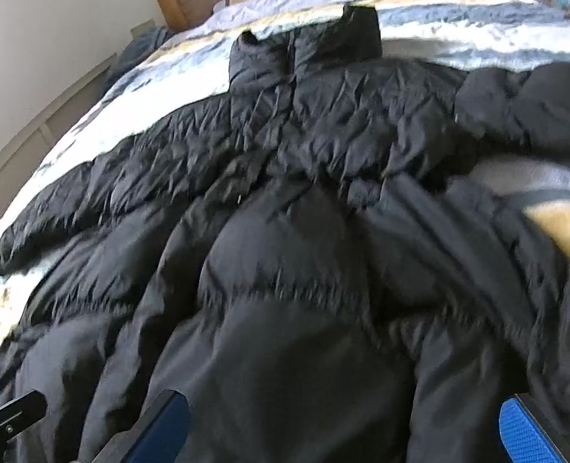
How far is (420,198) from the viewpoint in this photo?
0.871 ft

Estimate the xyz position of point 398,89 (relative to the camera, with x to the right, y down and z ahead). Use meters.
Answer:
(0.140, -0.190, 0.437)

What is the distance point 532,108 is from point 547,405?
30.6 cm

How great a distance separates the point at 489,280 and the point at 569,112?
243 millimetres

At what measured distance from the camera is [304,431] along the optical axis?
0.504ft

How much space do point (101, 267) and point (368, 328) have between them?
245mm

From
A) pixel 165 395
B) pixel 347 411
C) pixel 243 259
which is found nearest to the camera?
pixel 165 395

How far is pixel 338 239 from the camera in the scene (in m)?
0.243

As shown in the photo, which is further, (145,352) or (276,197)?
(276,197)

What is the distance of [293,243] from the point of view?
9.53 inches

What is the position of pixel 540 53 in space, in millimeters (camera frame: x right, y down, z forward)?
(470, -379, 526)

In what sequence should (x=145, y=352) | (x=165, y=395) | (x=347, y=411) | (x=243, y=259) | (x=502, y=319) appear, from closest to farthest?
(x=165, y=395)
(x=347, y=411)
(x=502, y=319)
(x=145, y=352)
(x=243, y=259)

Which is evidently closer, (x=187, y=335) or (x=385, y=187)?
(x=187, y=335)

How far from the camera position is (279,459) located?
0.145 meters

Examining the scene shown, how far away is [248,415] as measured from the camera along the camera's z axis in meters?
0.161

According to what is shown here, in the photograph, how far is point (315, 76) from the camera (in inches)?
20.49

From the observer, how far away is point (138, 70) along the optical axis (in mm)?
1321

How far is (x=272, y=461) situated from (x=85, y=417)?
0.143 meters

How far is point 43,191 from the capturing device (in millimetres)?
577

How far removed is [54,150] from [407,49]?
39.10 inches

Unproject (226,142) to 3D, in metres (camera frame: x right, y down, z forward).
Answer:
(-0.080, -0.119, 0.474)

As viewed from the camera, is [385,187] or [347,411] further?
[385,187]

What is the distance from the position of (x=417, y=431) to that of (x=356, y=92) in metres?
0.423
